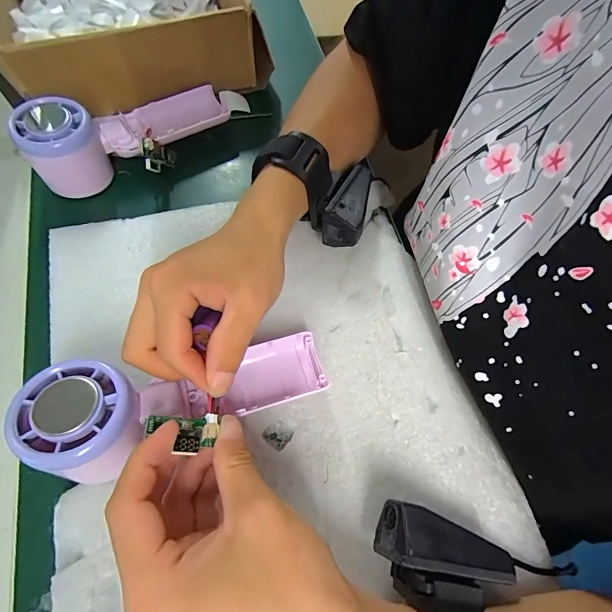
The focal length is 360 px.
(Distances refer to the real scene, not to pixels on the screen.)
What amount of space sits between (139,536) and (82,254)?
0.722ft

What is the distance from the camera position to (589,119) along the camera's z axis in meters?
0.158

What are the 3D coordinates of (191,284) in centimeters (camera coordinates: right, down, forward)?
(-6.1, -1.1, 19.6)

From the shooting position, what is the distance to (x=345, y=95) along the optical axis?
0.288 meters

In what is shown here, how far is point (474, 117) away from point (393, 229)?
12.4 cm

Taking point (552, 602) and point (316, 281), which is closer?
point (552, 602)

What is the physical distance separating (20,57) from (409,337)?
36.7 centimetres

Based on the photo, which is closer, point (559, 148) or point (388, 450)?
point (559, 148)

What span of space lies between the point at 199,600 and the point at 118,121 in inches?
13.59

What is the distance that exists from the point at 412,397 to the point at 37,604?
0.250 m

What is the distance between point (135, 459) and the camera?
6.26 inches

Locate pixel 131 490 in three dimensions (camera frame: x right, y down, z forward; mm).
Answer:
(-72, 77, 151)

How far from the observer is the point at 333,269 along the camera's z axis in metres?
0.290

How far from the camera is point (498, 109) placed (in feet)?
0.616

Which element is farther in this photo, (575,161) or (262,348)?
(262,348)

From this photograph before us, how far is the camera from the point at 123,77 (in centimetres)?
33.2

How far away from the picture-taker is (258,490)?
16.4 cm

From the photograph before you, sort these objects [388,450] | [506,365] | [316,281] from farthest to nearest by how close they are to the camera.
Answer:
[316,281]
[388,450]
[506,365]

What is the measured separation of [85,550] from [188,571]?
0.113m

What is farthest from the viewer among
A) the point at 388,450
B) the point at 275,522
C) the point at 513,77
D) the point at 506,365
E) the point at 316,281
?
the point at 316,281

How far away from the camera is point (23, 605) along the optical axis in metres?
0.203

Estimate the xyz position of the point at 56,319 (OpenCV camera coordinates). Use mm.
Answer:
(-176, 10, 262)

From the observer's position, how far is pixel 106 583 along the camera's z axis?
0.200 meters
